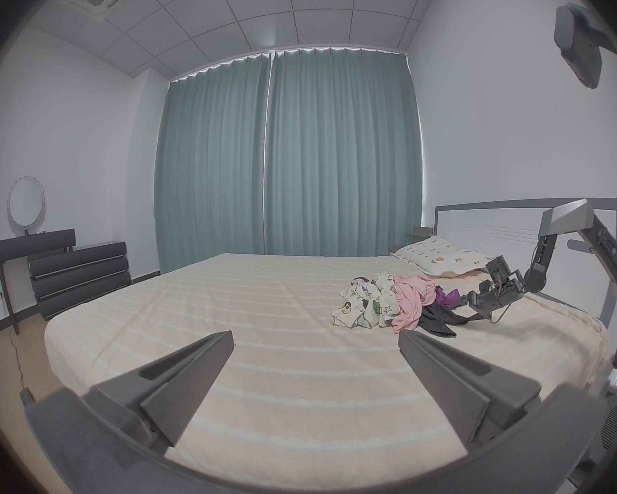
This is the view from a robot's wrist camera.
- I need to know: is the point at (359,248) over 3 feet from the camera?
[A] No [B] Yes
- B
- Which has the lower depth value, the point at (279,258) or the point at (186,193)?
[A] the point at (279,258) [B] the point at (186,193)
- A
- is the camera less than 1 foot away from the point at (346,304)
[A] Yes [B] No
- B
